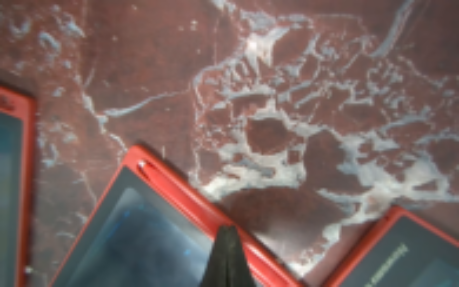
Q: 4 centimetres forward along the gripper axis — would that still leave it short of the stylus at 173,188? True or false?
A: False
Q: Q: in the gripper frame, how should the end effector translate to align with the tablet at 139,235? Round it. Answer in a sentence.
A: The in-plane displacement between the gripper axis and the tablet at 139,235 amounts to 6 centimetres to the left and 2 centimetres down.
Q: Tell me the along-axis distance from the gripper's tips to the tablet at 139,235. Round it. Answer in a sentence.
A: The fingertips would come level with the tablet at 139,235 after a forward move of 1 centimetre.
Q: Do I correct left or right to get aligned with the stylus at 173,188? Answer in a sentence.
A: Horizontally, the stylus at 173,188 is offset from the gripper to the left.
